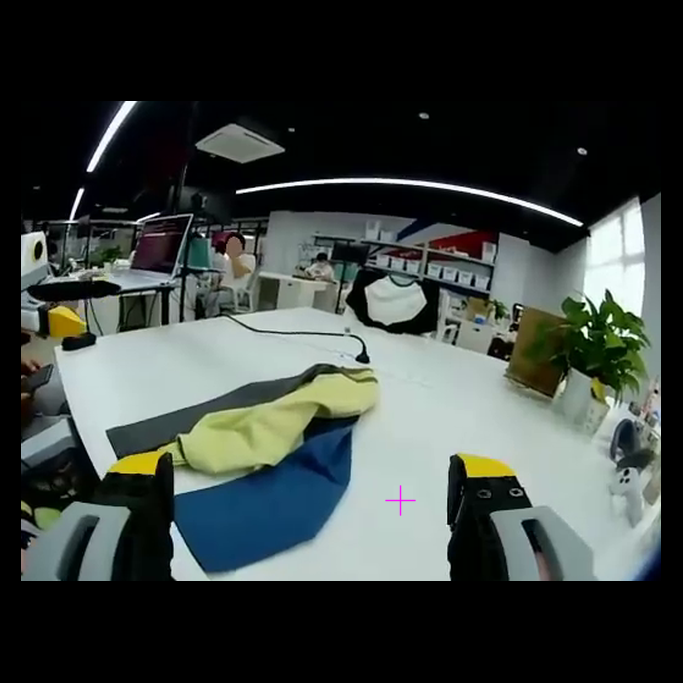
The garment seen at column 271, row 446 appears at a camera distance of 252 mm.
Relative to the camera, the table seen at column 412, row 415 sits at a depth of 425 mm.
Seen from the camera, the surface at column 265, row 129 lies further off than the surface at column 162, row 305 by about 1307 mm.
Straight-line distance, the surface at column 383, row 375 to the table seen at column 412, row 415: 175 mm.
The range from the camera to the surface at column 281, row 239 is 5989 mm.
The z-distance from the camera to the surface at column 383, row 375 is 590 mm.
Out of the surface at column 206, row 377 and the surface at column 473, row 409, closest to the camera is the surface at column 206, row 377.
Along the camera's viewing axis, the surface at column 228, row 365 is 479 mm out.
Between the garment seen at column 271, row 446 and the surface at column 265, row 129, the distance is 3304 mm.
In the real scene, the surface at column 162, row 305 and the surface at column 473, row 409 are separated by 1111 mm, point to point.
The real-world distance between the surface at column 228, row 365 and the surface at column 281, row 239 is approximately 6213 mm.
